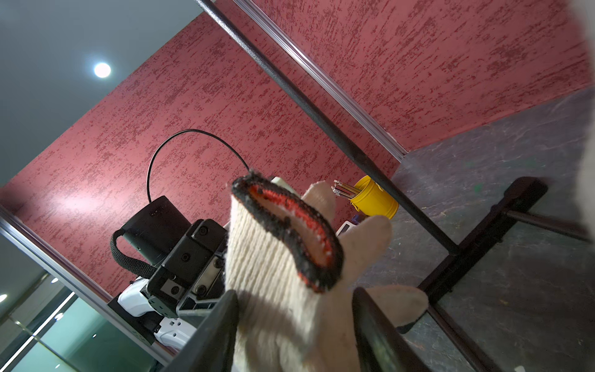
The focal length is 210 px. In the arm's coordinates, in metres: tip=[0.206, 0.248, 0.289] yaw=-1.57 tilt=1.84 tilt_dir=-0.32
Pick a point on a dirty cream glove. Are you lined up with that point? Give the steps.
Dirty cream glove: at (292, 269)
Going straight down, the gripper lands: below the picture
Error right in the picture ~ 0.013 m
Error up in the picture ~ -0.011 m, after correcting for the viewing angle (in raw pixels, the point is above the landing spot)
Picture right, in the arm's axes = (cos(yaw), sin(yaw)) = (cos(-1.57), sin(-1.57)) = (0.001, -1.000)
Picture up, in the arm's axes = (-sin(yaw), cos(yaw)) = (1.000, 0.001)
Move = error right * picture right + error up * picture up = 0.013 * (0.001, -1.000) + (-0.011) * (1.000, 0.001) = (-0.011, -0.013) m
New position = tip + move = (0.206, 0.248) + (-0.011, -0.013) = (0.195, 0.235) m
Length of the move = sqrt((-0.011)**2 + (-0.013)**2) = 0.017 m
Lined up (within 0.02 m)? 0.017 < 0.02, so yes
